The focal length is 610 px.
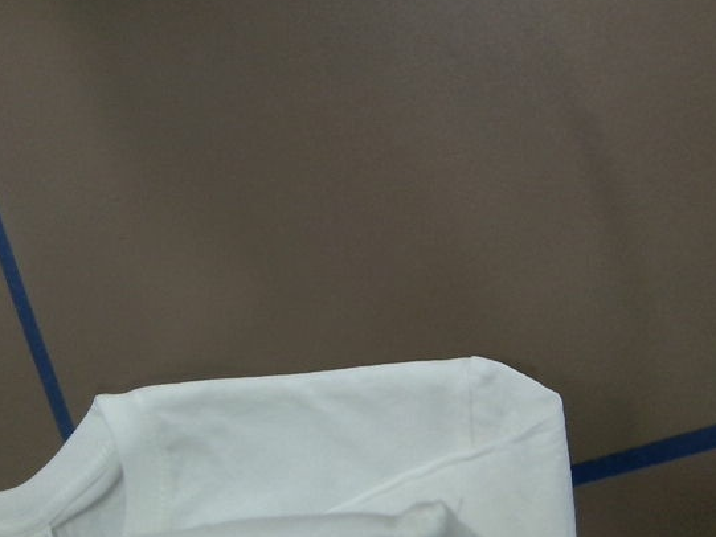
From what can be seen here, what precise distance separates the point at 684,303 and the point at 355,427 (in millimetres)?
157

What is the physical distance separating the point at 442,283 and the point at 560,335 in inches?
2.25

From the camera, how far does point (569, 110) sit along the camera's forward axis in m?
0.271

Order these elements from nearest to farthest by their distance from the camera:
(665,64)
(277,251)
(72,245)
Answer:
(665,64) < (277,251) < (72,245)

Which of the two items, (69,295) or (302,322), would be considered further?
(69,295)

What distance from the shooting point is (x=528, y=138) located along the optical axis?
0.902ft

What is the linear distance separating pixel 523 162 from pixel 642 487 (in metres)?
0.153

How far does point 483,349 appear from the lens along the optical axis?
284mm

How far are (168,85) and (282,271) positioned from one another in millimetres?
113

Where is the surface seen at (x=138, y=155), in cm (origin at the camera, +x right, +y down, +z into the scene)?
(-11.5, -5.9, 31.8)

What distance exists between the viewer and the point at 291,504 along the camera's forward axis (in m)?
0.304

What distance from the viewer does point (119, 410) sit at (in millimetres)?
320

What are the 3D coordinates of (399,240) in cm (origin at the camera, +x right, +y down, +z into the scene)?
(1.9, -1.4, 29.0)

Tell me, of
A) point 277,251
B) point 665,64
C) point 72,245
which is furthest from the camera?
point 72,245

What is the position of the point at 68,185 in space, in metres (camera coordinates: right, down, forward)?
(-0.156, -0.045, 0.328)

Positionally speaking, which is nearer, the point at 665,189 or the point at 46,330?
the point at 665,189

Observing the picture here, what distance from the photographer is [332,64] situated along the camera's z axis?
29.2 cm

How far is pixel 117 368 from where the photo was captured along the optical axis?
327 millimetres

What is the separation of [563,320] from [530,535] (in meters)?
0.094

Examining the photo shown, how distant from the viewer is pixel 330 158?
29.5 centimetres

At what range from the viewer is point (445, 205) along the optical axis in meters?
0.284

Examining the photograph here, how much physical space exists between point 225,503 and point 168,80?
21.8cm

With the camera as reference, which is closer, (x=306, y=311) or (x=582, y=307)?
(x=582, y=307)
